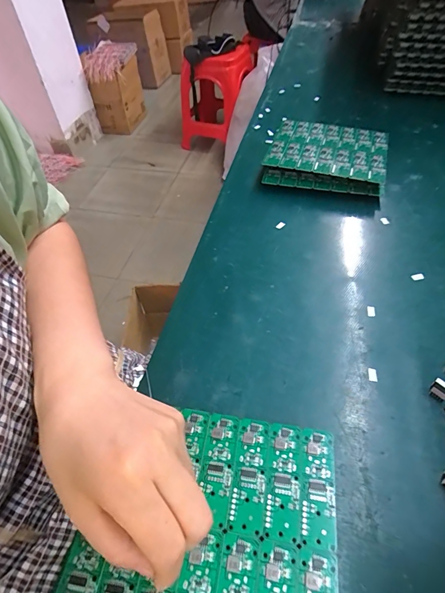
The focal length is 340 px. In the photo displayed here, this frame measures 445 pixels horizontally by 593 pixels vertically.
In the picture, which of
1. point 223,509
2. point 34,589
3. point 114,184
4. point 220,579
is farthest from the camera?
point 114,184

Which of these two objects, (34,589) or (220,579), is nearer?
(220,579)

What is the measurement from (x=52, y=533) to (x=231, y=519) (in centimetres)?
16.1

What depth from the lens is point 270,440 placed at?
0.23m

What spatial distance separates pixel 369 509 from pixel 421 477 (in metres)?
0.04

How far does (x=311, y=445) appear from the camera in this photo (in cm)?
23.3

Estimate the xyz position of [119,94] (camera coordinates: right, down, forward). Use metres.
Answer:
(-0.534, -1.046, 1.779)

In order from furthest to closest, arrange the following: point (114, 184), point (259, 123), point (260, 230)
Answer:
point (114, 184)
point (259, 123)
point (260, 230)

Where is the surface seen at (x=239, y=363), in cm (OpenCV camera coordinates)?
(1.4, 5.6, 28.8)

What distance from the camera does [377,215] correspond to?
16.21 inches

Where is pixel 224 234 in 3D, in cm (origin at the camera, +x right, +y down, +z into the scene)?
(0.2, -7.1, 39.2)

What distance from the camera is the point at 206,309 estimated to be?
32.5 cm

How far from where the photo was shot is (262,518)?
0.681 ft

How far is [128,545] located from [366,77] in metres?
0.81

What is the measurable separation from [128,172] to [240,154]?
1.48 meters

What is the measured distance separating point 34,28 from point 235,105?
96.0 centimetres

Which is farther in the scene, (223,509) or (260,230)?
(260,230)

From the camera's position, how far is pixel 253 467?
226 millimetres

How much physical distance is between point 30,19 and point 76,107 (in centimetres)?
36.6

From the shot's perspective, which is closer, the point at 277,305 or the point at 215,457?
the point at 215,457

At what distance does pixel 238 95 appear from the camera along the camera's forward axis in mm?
1558

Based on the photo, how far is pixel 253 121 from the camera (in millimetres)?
578

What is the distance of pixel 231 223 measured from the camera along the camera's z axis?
405 millimetres
